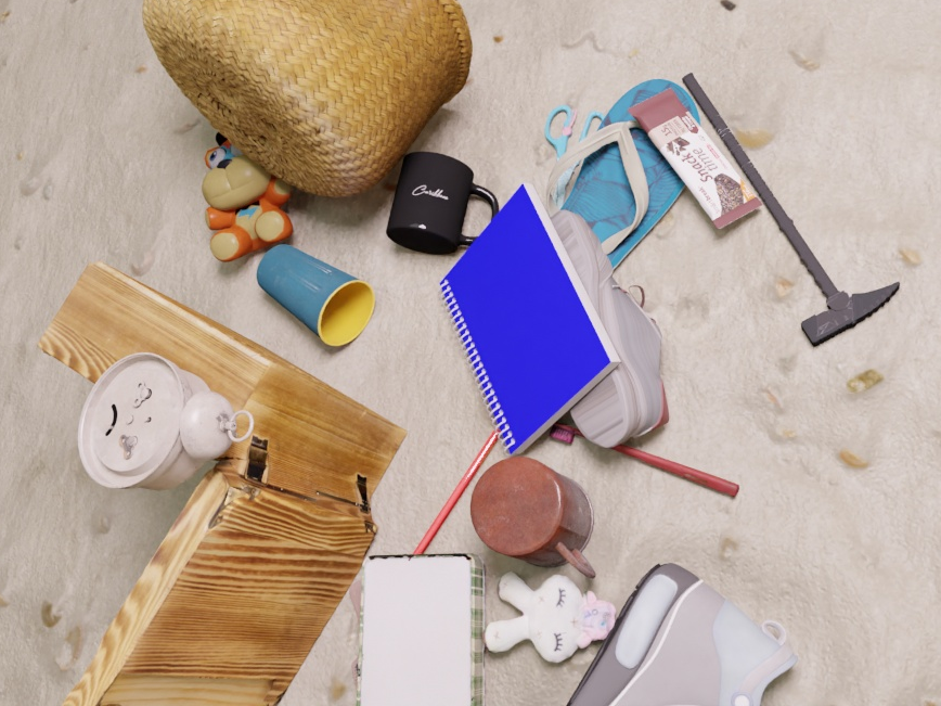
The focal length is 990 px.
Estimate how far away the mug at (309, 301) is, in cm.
108.7
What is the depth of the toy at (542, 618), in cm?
91.3
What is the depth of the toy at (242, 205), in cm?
115.1
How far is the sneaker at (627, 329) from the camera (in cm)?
95.7
